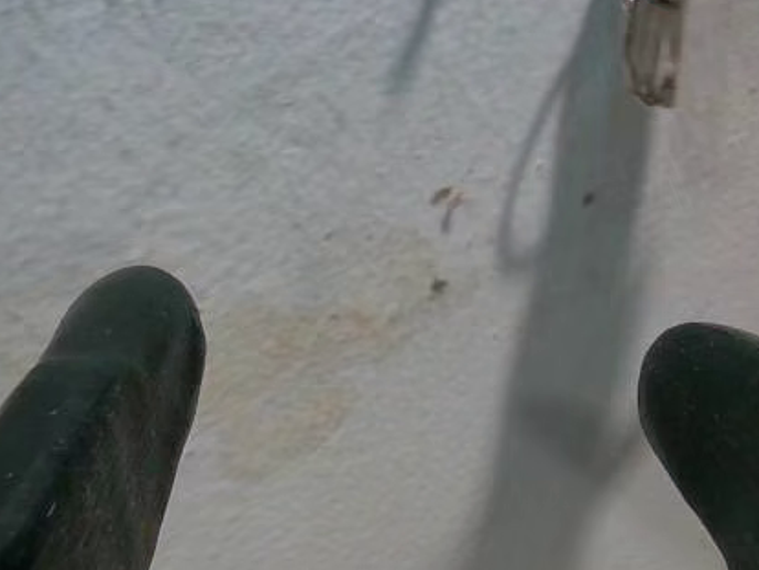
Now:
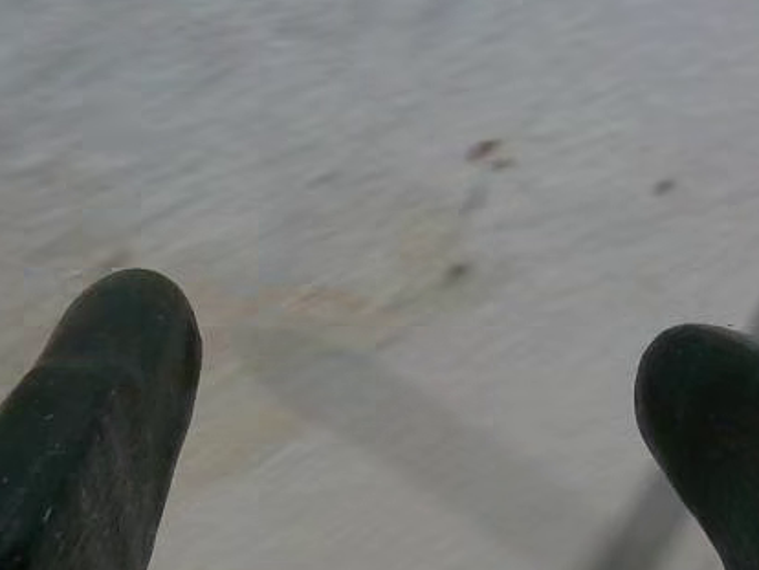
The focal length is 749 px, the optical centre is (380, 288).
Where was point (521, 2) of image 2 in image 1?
[451, 90]
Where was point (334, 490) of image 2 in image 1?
[370, 469]
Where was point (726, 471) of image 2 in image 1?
on the gripper
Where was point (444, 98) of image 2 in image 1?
[406, 164]
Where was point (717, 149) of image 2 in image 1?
[629, 162]
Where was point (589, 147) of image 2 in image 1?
[524, 179]
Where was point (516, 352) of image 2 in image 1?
[497, 342]
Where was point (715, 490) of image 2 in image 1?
on the gripper
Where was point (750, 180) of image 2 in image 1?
[663, 181]
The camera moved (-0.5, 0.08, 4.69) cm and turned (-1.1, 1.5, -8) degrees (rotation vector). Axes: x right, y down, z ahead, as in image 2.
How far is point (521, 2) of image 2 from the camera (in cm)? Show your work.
Match in image 1: (451, 90)
Lens distortion: small
With the camera's turn undone = (451, 90) rotated by (1.1, -1.5, 8) degrees = (460, 86)
Shift in y = 86 - 2 = 84 px
Pixels from centre = 86 - 288 = -202 px
Depth = (focal length * move down - pixels from centre * move ahead) / shift = (749 * 0.08 - (-202) * 4.69) / 84 = (59.92 - (-947.38)) / 84 = 1007.3 / 84 = 12.0 cm
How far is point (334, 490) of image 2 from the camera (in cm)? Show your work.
Match in image 1: (370, 469)
Lens distortion: small
With the camera's turn undone = (370, 469) rotated by (1.1, -1.5, 8) degrees = (327, 450)
Shift in y = 450 - 490 = -40 px
Pixels from centre = 450 - 288 = 162 px
Depth = (focal length * move down - pixels from centre * move ahead) / shift = (749 * 0.08 - 162 * 4.69) / (-40) = (59.92 - 759.78) / (-40) = -699.86 / (-40) = 17.5 cm
